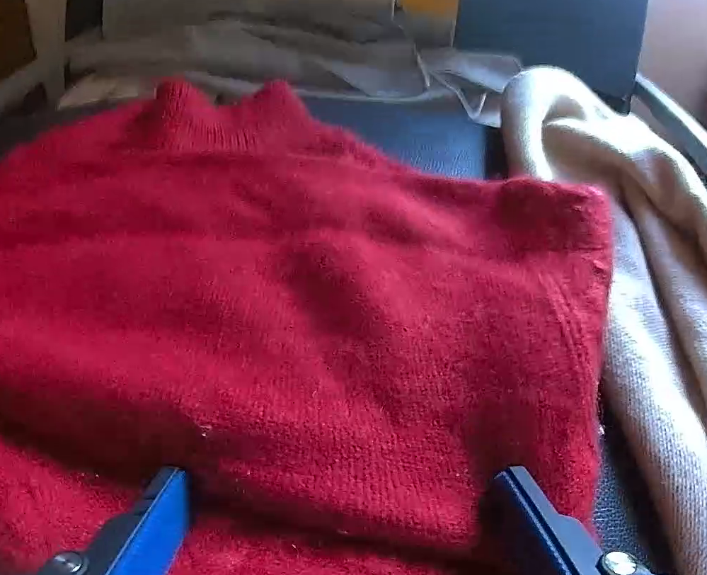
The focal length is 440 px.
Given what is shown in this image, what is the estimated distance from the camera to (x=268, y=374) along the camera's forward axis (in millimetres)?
122

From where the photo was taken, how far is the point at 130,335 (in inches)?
5.16

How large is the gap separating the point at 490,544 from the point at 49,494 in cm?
13.2

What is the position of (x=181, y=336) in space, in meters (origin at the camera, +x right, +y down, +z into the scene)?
(-0.056, 0.015, 0.131)

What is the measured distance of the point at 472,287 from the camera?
0.473 feet

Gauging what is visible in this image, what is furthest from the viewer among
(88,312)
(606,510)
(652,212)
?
(652,212)

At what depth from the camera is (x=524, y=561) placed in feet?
0.271

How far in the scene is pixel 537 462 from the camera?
105mm

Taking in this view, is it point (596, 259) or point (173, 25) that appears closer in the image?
point (596, 259)

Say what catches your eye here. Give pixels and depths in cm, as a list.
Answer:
- cream garment (698, 352): 13.8 cm
- fuzzy red sweater (231, 309): 13.8 cm

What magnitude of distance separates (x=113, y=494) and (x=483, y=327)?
4.97 inches

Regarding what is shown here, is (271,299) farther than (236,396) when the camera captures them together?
Yes

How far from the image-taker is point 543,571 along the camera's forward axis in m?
0.073

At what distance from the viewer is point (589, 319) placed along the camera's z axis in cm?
12.7

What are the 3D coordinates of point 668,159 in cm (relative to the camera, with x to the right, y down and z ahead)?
(17.9, -8.0, 19.0)

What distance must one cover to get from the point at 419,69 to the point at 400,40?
0.112 m

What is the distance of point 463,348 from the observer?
12.9 cm

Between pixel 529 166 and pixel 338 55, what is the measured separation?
51.3cm
